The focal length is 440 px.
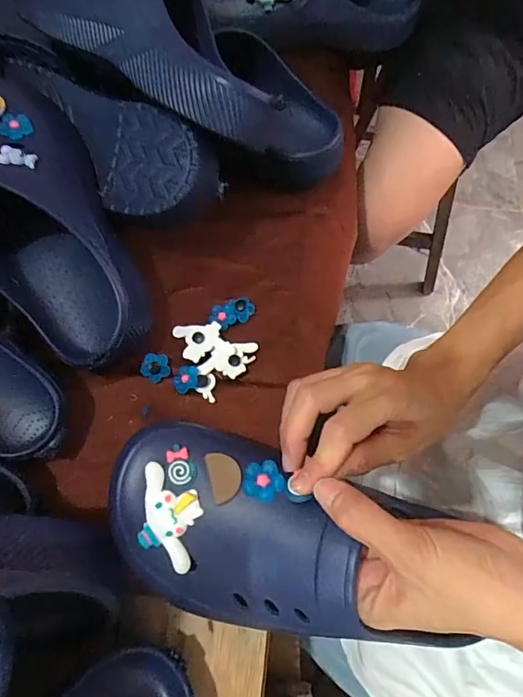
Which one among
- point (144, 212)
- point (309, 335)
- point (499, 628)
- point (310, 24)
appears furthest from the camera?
point (310, 24)

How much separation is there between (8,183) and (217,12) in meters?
0.392

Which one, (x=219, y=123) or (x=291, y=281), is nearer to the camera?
(x=219, y=123)

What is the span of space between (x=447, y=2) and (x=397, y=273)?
63.9 centimetres

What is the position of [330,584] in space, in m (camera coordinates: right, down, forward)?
(0.038, 0.128, 0.240)

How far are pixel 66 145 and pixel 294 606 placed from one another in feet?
1.310

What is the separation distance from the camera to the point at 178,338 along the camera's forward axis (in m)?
0.404

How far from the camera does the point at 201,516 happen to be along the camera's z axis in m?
0.261

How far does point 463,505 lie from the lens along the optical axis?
353mm

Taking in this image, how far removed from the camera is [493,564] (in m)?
0.206

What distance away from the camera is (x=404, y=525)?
0.218m

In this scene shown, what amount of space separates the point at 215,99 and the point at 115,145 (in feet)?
0.344

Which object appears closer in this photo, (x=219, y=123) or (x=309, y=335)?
(x=219, y=123)

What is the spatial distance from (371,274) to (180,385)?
35.18 inches

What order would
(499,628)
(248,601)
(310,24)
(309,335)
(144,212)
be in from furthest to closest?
(310,24) > (309,335) > (144,212) > (248,601) > (499,628)

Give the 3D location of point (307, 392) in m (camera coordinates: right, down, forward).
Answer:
(0.027, 0.026, 0.260)

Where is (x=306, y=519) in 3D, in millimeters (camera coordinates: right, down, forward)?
(25, 96, 248)

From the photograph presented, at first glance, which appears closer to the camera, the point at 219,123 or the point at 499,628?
the point at 499,628

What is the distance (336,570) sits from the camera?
0.238 m

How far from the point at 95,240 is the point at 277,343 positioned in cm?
17.4

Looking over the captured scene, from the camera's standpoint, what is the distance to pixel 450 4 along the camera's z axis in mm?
607

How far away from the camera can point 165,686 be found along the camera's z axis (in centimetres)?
26.8

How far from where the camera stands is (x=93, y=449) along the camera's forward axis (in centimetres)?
37.0
